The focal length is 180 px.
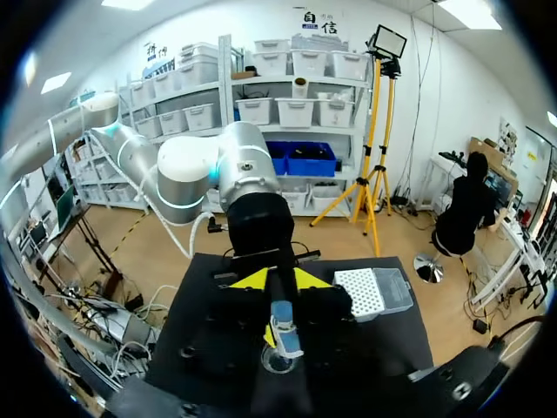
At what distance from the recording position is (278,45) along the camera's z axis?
3.579 ft

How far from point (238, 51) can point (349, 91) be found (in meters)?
1.152

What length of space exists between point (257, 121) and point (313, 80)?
577mm

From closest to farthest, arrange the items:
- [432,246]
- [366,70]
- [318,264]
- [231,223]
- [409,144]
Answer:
1. [231,223]
2. [318,264]
3. [366,70]
4. [432,246]
5. [409,144]

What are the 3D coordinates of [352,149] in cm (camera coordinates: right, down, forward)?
(77.7, -58.9, 185.1)

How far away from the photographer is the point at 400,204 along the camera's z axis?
210.0 cm

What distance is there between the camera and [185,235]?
1713mm

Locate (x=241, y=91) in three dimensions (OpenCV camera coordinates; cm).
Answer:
(-40.6, -112.3, 156.6)

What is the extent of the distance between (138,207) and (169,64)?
1.948 m

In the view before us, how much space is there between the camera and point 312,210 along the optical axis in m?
1.859

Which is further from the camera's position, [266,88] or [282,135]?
[282,135]

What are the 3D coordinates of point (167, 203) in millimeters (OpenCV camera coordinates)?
(-204, 0, 283)

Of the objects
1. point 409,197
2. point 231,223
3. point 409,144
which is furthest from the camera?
point 409,197

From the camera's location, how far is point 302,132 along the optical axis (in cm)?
192.5

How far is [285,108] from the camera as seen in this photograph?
1239 millimetres

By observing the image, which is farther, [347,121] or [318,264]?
[347,121]

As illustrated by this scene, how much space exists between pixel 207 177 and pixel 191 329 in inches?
14.68

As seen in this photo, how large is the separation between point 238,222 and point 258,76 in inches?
59.61

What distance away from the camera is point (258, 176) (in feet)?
0.803

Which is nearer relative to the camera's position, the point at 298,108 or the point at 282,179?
the point at 298,108

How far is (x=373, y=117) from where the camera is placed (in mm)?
1166

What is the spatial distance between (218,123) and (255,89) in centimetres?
51.4

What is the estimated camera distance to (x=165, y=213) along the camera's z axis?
304 millimetres
